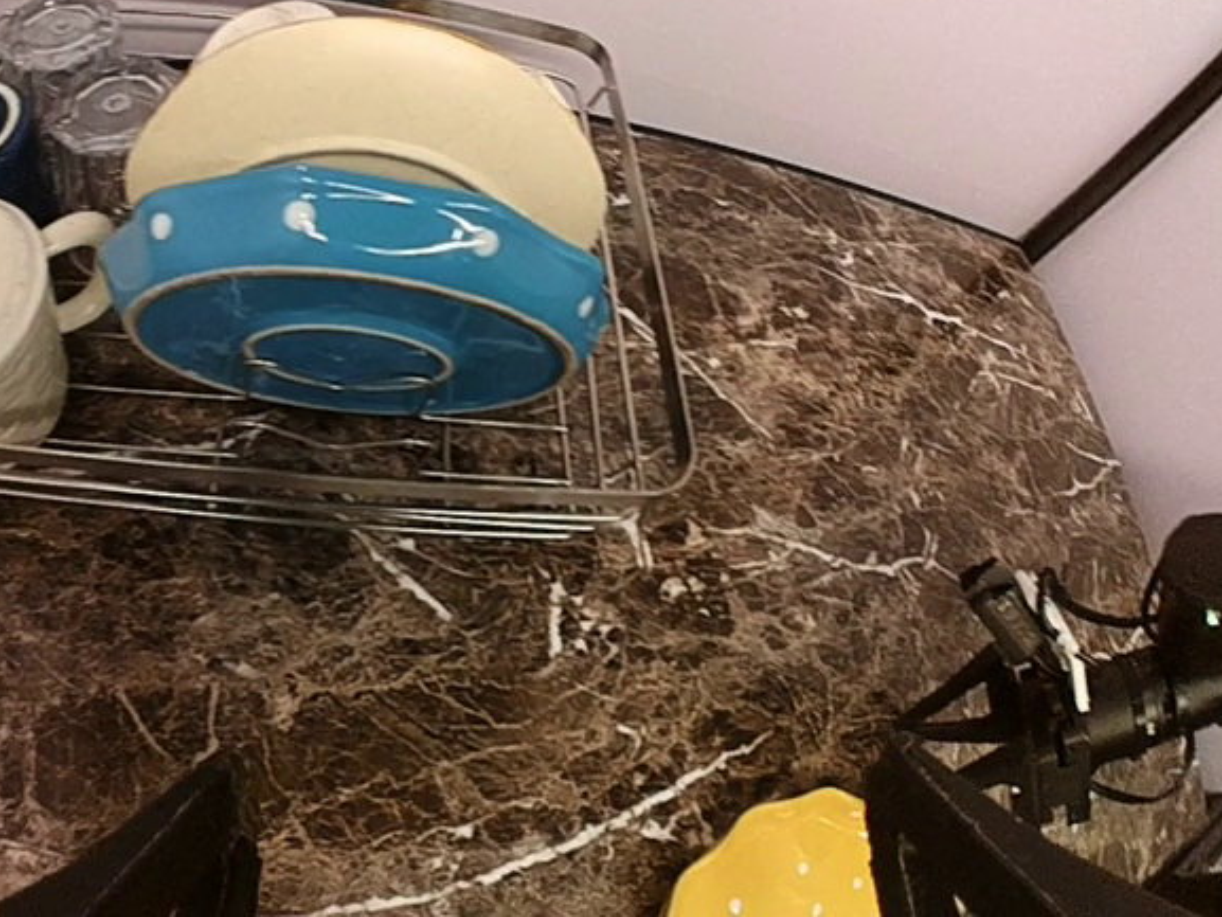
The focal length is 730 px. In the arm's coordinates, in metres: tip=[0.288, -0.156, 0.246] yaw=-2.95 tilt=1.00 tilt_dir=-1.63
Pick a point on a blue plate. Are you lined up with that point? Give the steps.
Blue plate: at (295, 282)
Going straight down, the gripper lands at: (372, 794)
Error right in the picture ≈ -0.055 m
Error up in the picture ≈ 0.136 m
Picture right, in the arm's axes = (cos(yaw), sin(yaw)) = (cos(-2.95), sin(-2.95)) = (-0.982, -0.190)
Picture up, in the arm's axes = (-sin(yaw), cos(yaw)) = (0.190, -0.982)
Move = error right × picture right + error up × picture up = -0.055 × (-0.982, -0.190) + 0.136 × (0.190, -0.982) = (0.080, -0.123) m
New position = tip + move = (0.288, -0.156) + (0.080, -0.123) = (0.368, -0.279) m
Distance to move = √(0.080² + (-0.123)²) = 0.147 m
Lined up (within 0.02 m)? 0.147 ≥ 0.02, so no
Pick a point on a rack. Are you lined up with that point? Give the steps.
Rack: at (361, 477)
Going straight down, the gripper lands at: (372, 794)
Error right in the picture ≈ -0.017 m
Error up in the picture ≈ 0.152 m
Picture right, in the arm's axes = (cos(yaw), sin(yaw)) = (cos(-2.95), sin(-2.95)) = (-0.982, -0.190)
Picture up, in the arm's axes = (-sin(yaw), cos(yaw)) = (0.190, -0.982)
Move = error right × picture right + error up × picture up = -0.017 × (-0.982, -0.190) + 0.152 × (0.190, -0.982) = (0.046, -0.146) m
New position = tip + move = (0.288, -0.156) + (0.046, -0.146) = (0.334, -0.302) m
Distance to move = √(0.046² + (-0.146)²) = 0.153 m
Lined up (within 0.02 m)? 0.153 ≥ 0.02, so no
